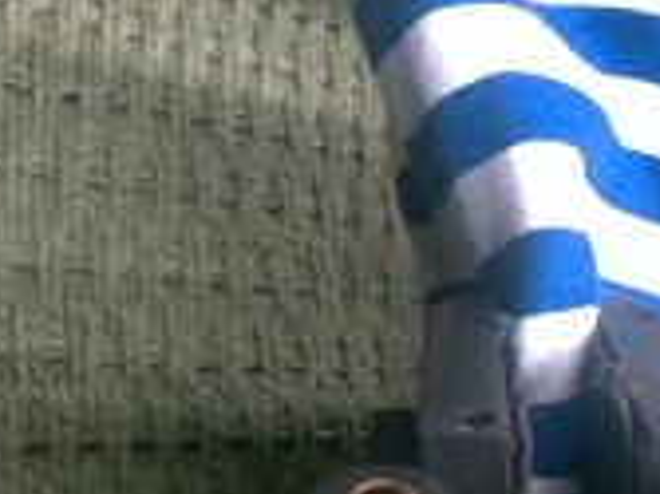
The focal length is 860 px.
Question: Estimate how far from the lens the surface at <389, 357> is. [centimetres] A rough figure will do.
Answer: 26 cm

Question: What distance is the surface at <120, 144> from the camera at, in centimetres? A rough figure will do.
Answer: 25 cm

Question: in the picture how much farther away the surface at <563, 9> is than the surface at <476, 492>
[centimetres] A rough figure will do.
Answer: 6 cm

Question: the depth at the surface at <33, 29>, in centimetres? A rough figure will do.
Answer: 26 cm

Question: How far away does the surface at <476, 243> sit from the point where this was shot, in centimetres? A rough figure will do.
Answer: 11 cm

